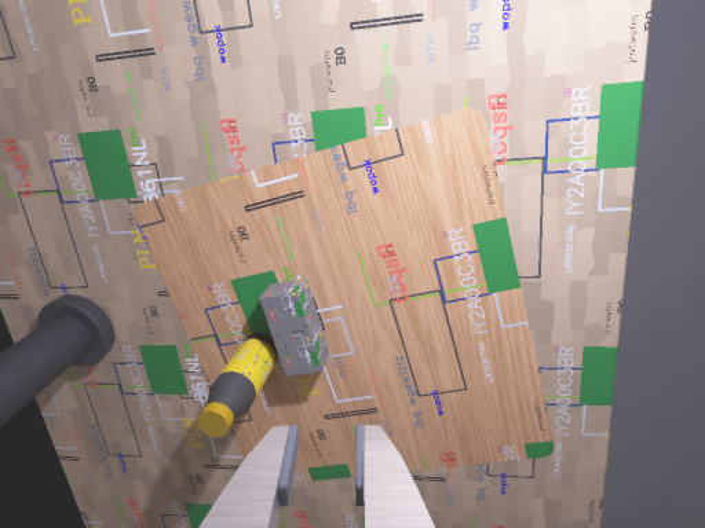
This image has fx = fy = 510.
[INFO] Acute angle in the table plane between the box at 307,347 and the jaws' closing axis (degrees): 77
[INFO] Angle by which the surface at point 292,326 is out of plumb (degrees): 90
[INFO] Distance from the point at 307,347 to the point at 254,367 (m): 0.059
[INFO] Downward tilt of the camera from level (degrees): 66
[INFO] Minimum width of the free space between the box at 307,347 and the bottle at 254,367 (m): 0.014
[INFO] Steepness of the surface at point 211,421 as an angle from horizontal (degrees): 0
